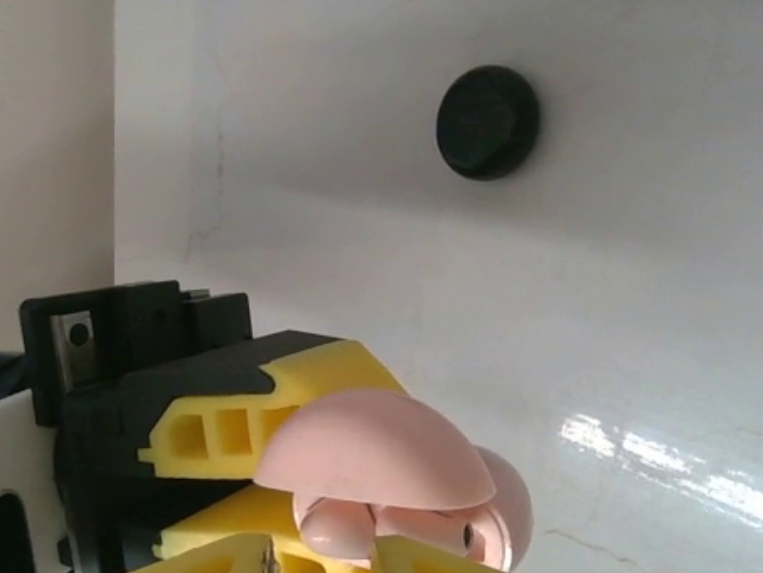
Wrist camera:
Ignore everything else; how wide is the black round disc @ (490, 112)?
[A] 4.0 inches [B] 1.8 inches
[B]
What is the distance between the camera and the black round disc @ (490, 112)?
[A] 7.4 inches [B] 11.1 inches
[B]
